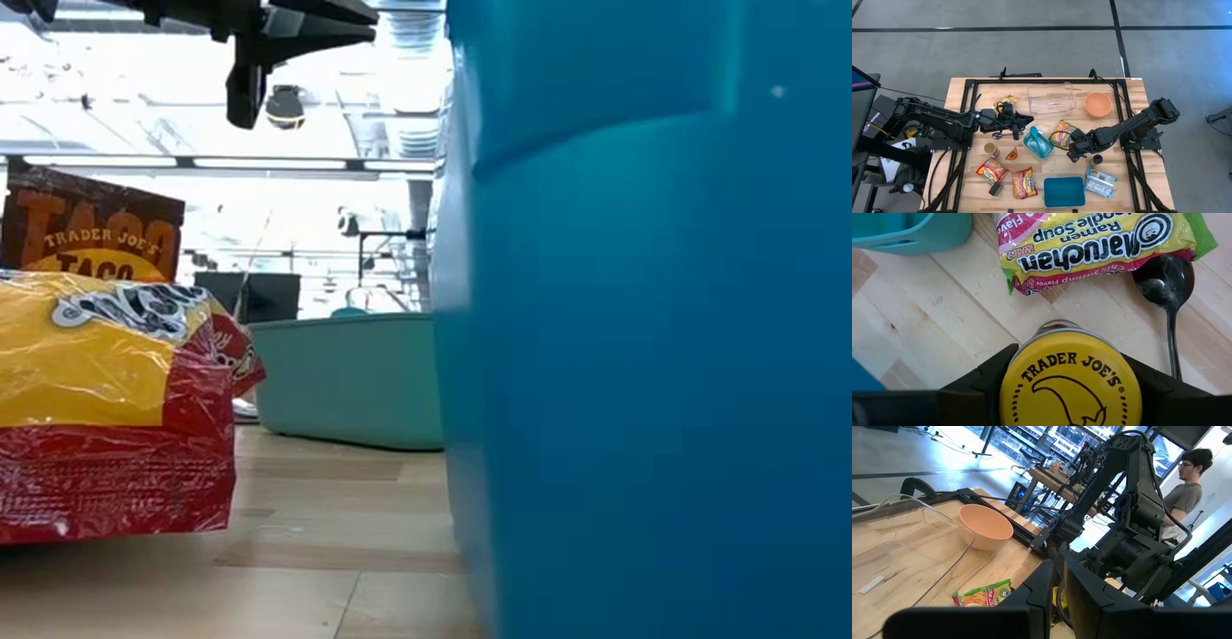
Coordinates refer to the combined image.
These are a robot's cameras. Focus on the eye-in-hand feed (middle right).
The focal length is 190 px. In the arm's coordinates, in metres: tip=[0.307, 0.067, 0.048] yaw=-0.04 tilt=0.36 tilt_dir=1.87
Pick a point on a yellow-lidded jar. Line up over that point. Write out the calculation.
Yellow-lidded jar: pixel (1070, 377)
Spot straight below the gripper: (1061, 353)
Error right in the picture: about 0.004 m
Error up in the picture: about 0.001 m
Picture right, in the arm's axes = (cos(yaw), sin(yaw)) = (cos(-0.04), sin(-0.04)) = (0.999, -0.040)
Picture up, in the arm's axes = (-sin(yaw), cos(yaw)) = (0.040, 0.999)
Move = error right * picture right + error up * picture up = 0.004 * (0.999, -0.040) + 0.001 * (0.040, 0.999) = (0.004, 0.001) m
Goal = tip + move = (0.307, 0.067) + (0.004, 0.001) = (0.311, 0.068) m
Length of the move = sqrt(0.004^2 + 0.001^2) = 0.004 m
Lined up already (within 0.02 m)? 0.004 < 0.02, so yes
